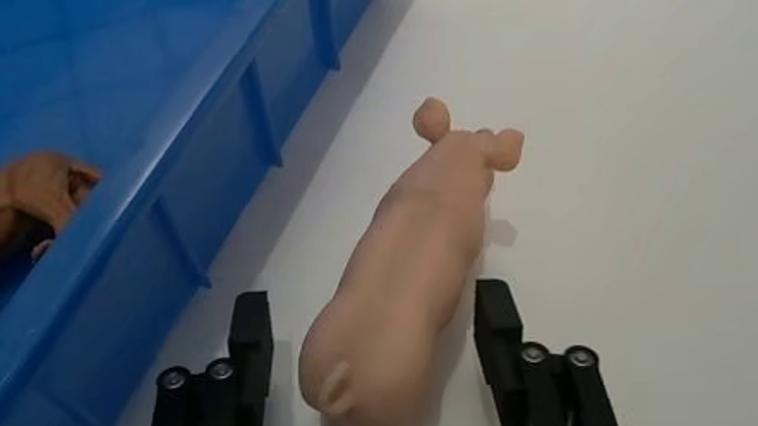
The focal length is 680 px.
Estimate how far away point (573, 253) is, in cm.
20.8
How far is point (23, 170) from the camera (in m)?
0.19
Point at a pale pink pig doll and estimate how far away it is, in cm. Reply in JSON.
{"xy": [366, 359], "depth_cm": 13.9}
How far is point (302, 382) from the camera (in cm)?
14.5
